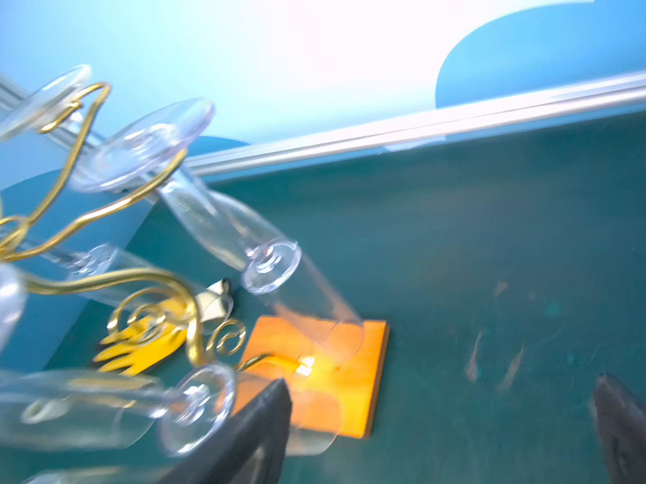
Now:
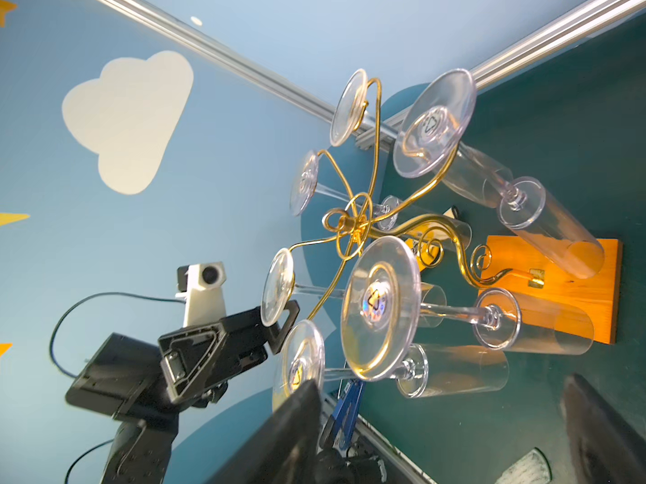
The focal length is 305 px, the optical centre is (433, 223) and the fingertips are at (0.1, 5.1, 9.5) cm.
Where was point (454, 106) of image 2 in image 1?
[180, 123]
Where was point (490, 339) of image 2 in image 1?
[177, 441]
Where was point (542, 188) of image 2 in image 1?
[298, 252]
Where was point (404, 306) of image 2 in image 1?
out of view
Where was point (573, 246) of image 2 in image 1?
[338, 328]
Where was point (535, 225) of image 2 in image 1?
[295, 298]
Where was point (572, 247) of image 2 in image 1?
[336, 328]
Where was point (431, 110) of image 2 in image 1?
[155, 127]
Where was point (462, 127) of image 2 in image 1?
[182, 146]
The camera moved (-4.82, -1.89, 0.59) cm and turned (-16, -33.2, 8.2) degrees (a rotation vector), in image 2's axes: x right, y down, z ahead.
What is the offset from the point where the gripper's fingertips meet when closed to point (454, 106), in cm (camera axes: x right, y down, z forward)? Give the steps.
Same point in image 1: (180, 123)
Lens distortion: small
Without the rotation = (180, 123) rotated by (16, 33.2, -8.2) degrees = (372, 78)
Disparity in x = 372 − 454 = -82 px
Pixels from centre = 372 − 433 = -61 px
Depth = (focal length × move right − pixels from centre × move ahead) / disparity = (305 × (-4.82) − (-61) × 0.59) / (-82) = (-1470.1 − (-35.99)) / (-82) = -1434.11 / (-82) = 17.5 cm
Right of the camera ≈ 1.2 cm
Down from the camera ≈ -6.2 cm
Offset = (right, down, depth) − fingertips = (1.2, -6.2, 17.5) − (0.1, 5.1, 9.5) = (1.1, -11.3, 8.0) cm
Is that point where the fingertips would close? no
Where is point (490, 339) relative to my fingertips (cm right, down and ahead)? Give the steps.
Same point in image 1: (177, 441)
Lens distortion: small
Without the rotation = (177, 441) rotated by (16, 33.2, -8.2) degrees = (428, 314)
Disparity in x = 428 − 490 = -62 px
Pixels from centre = 428 − 433 = -5 px
Depth = (focal length × move right − pixels from centre × move ahead) / disparity = (305 × (-4.82) − (-5) × 0.59) / (-62) = (-1470.1 − (-2.95)) / (-62) = -1467.15 / (-62) = 23.7 cm
Right of the camera ≈ 4.4 cm
Down from the camera ≈ 8.4 cm
Offset = (right, down, depth) − fingertips = (4.4, 8.4, 23.7) − (0.1, 5.1, 9.5) = (4.3, 3.3, 14.2) cm
Is that point where the fingertips would close? no
